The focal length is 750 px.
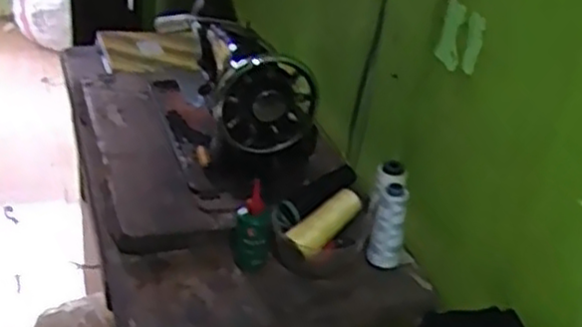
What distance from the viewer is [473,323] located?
845mm

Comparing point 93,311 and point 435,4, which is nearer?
point 435,4

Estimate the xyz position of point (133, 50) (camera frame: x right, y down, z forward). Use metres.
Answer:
(-0.324, -0.232, 1.543)

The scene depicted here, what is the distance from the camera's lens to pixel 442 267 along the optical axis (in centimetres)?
104.8

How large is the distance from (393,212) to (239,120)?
23.6 centimetres

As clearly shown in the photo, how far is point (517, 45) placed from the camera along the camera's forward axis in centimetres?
86.4

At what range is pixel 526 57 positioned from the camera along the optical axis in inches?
33.38

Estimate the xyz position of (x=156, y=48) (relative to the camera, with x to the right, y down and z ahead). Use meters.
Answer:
(-0.274, -0.235, 1.535)

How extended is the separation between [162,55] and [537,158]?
87.2 cm

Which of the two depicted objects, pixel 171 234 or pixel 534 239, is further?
pixel 171 234

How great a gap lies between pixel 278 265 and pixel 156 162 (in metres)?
0.283

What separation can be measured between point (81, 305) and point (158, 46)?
64.6cm

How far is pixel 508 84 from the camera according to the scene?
0.881 m

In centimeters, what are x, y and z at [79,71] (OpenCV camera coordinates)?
(-40.5, -17.6, 143.9)

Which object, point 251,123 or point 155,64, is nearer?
point 251,123

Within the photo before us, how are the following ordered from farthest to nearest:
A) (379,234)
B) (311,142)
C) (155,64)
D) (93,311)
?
(93,311), (155,64), (311,142), (379,234)

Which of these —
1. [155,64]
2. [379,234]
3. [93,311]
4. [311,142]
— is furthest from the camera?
[93,311]

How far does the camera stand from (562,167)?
0.793 meters

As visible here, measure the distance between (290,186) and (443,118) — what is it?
0.243 metres

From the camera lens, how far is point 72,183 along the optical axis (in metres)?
2.600

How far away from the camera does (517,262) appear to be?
0.873 m

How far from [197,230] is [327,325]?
0.217 meters

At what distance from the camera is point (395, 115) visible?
3.696 ft
